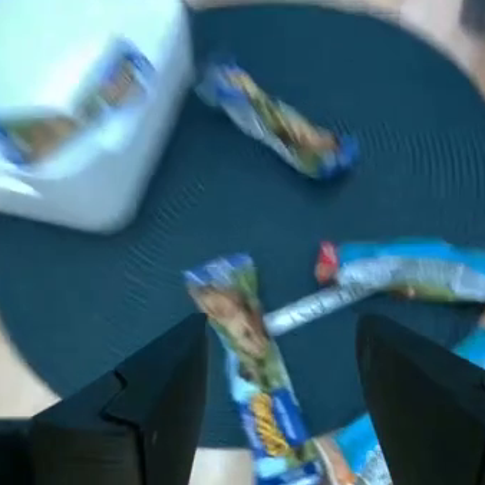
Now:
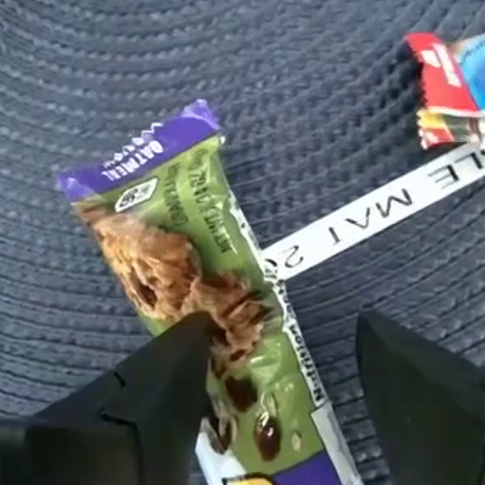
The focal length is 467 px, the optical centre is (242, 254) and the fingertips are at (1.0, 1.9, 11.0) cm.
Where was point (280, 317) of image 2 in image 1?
[272, 342]
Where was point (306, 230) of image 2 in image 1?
[281, 312]
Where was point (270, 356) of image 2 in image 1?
[265, 352]
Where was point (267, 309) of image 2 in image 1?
[268, 336]
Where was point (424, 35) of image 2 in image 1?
[324, 242]
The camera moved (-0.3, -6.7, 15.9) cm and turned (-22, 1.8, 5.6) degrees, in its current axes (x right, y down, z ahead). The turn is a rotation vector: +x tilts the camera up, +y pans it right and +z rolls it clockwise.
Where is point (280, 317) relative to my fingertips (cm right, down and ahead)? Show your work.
Match in image 1: (272, 342)
Lens distortion: small
Corrected for the turn = (272, 342) rotated by (22, -1.8, -5.6) degrees = (257, 158)
Parallax in y = 158 − 317 = -159 px
Pixels from centre = 158 − 254 = -96 px
Depth = (focal length × move down − pixels from centre × move ahead) / parallax = (467 × (-6.7) − (-96) × 15.9) / (-159) = (-3128.9 − (-1526.4)) / (-159) = -1602.5 / (-159) = 10.1 cm
Right of the camera = (x − centre x) × depth / focal length = (280 − 242) × 10.1 / 467 = 0.8 cm
Down from the camera = (y − centre y) × depth / focal length = (317 − 254) × 10.1 / 467 = 1.4 cm
From the fingertips = (right, down, depth) − fingertips = (0.8, 1.4, 10.1) − (1.0, 1.9, 11.0) = (-0.2, -0.5, -0.9) cm
Would closing now pinch that exact spot? yes
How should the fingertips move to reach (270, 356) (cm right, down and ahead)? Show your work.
Match in image 1: (265, 352)
Lens distortion: small
Corrected for the turn = (265, 352) rotated by (22, -1.8, -5.6) degrees = (251, 169)
Parallax in y = 169 − 356 = -187 px
Pixels from centre = 169 − 254 = -85 px
Depth = (focal length × move down − pixels from centre × move ahead) / parallax = (467 × (-6.7) − (-85) × 15.9) / (-187) = (-3128.9 − (-1351.5)) / (-187) = -1777.4 / (-187) = 9.5 cm
Right of the camera = (x − centre x) × depth / focal length = (270 − 242) × 9.5 / 467 = 0.6 cm
Down from the camera = (y − centre y) × depth / focal length = (356 − 254) × 9.5 / 467 = 2.1 cm
From the fingertips = (right, down, depth) − fingertips = (0.6, 2.1, 9.5) − (1.0, 1.9, 11.0) = (-0.4, 0.2, -1.5) cm
Would closing now pinch that exact spot? yes
